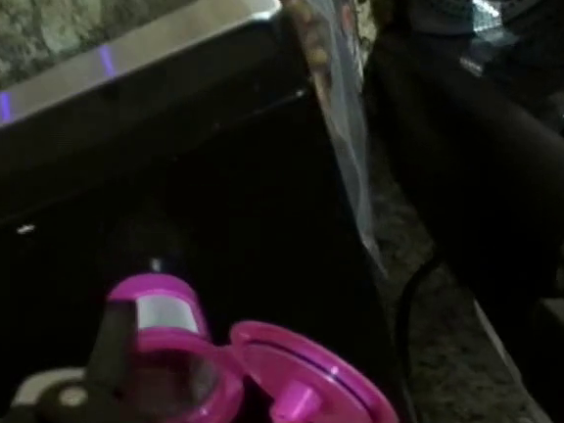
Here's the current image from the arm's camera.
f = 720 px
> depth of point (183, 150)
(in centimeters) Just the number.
23.2
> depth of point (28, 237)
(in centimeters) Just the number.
23.4
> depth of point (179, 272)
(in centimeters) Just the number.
25.5
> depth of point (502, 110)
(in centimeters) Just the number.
39.0
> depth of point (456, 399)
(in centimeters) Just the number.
64.1
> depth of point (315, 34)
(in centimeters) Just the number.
28.5
